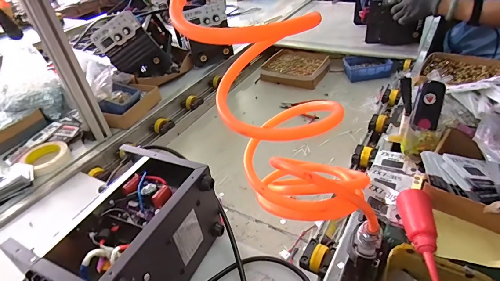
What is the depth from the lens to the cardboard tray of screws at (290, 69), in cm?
120.5
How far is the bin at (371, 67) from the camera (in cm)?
112.8
